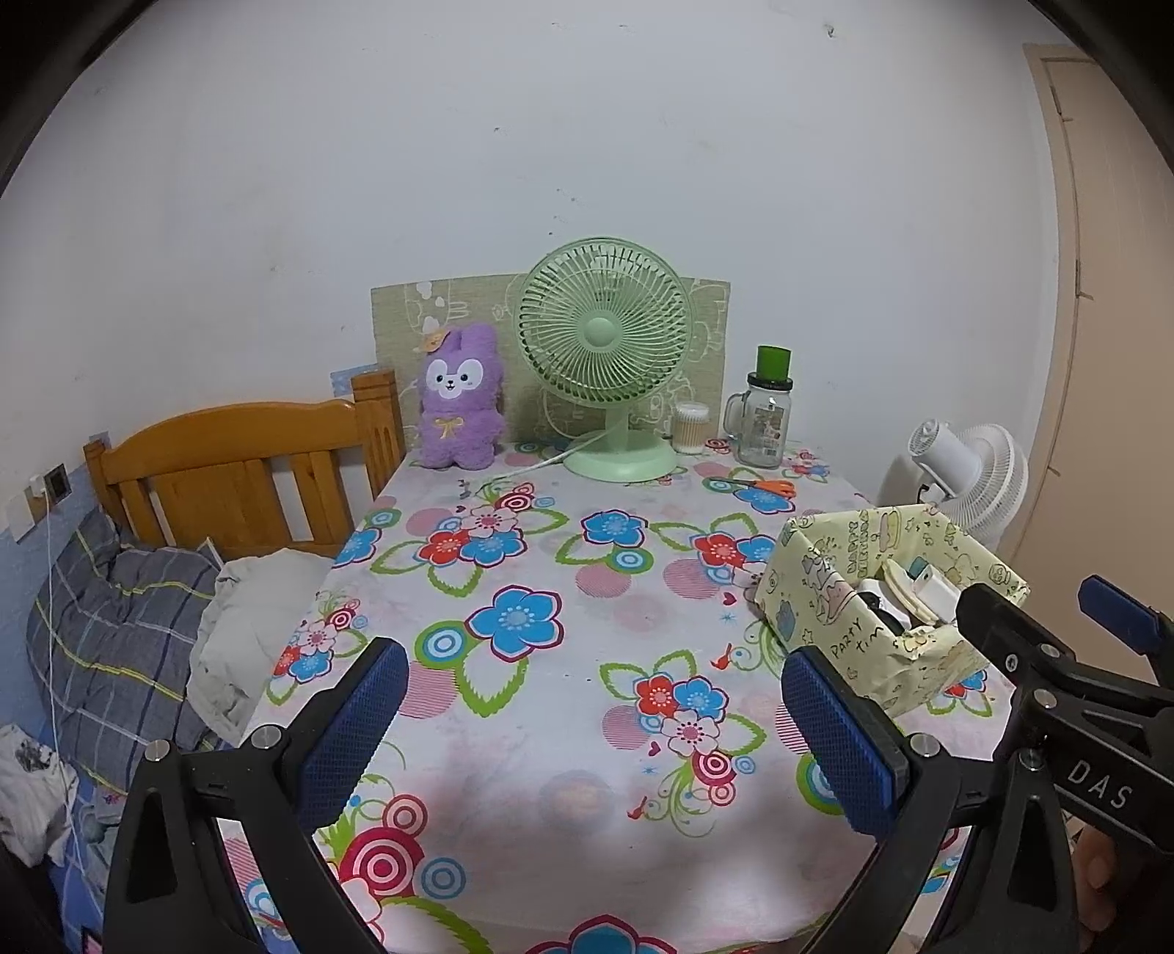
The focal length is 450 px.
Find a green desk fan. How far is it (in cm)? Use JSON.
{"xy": [605, 312], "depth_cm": 47.8}
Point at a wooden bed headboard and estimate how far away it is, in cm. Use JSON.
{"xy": [205, 465], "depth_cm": 66.4}
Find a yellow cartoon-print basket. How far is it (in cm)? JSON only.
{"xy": [825, 538], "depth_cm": 34.9}
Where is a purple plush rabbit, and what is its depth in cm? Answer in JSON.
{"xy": [462, 422], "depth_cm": 63.2}
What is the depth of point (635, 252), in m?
0.452
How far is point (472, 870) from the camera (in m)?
0.189
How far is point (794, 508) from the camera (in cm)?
56.0
